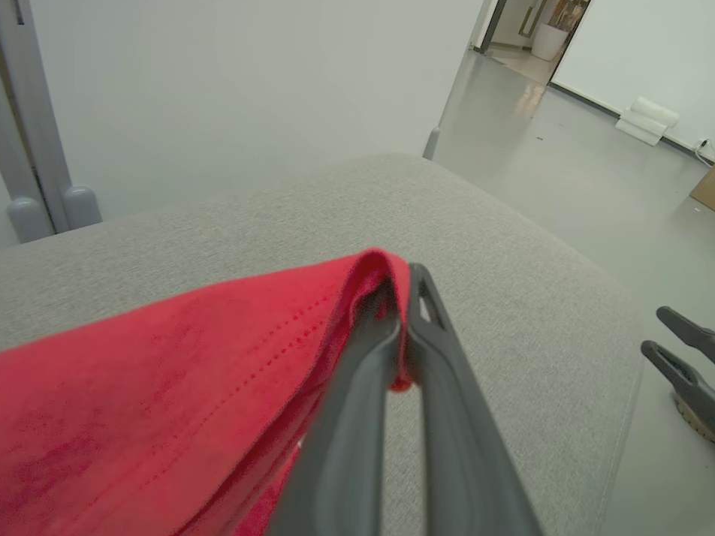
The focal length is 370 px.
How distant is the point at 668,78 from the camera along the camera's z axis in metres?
2.722

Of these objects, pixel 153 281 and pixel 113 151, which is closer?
pixel 153 281

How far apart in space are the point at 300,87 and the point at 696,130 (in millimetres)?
3614

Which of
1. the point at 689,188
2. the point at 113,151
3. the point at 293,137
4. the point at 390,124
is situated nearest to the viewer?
the point at 113,151

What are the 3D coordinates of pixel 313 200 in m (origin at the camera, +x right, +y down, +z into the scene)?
(-0.056, -0.088, 0.474)

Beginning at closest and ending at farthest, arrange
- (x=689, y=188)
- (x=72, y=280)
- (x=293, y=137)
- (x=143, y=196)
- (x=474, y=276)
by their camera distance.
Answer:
1. (x=72, y=280)
2. (x=474, y=276)
3. (x=143, y=196)
4. (x=293, y=137)
5. (x=689, y=188)

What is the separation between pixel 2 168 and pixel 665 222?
2.609 m

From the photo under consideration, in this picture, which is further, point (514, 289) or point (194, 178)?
point (194, 178)

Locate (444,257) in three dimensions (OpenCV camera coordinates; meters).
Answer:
(0.107, -0.014, 0.445)

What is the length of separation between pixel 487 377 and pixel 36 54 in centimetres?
64.3

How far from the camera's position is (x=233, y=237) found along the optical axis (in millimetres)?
385

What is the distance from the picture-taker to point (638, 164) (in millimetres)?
2518

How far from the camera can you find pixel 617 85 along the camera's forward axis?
301.9cm

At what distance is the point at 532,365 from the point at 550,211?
1.599 m

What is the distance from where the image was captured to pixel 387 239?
44.3 centimetres

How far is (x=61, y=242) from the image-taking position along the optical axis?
1.119 feet

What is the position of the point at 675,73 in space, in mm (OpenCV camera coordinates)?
(2621, -1613, 2676)

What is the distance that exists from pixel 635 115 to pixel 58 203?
3910 mm

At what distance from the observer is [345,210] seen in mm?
469

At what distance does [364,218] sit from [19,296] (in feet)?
1.073

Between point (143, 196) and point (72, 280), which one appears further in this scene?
point (143, 196)

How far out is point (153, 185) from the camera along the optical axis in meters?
0.672

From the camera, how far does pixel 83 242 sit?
34.6 centimetres
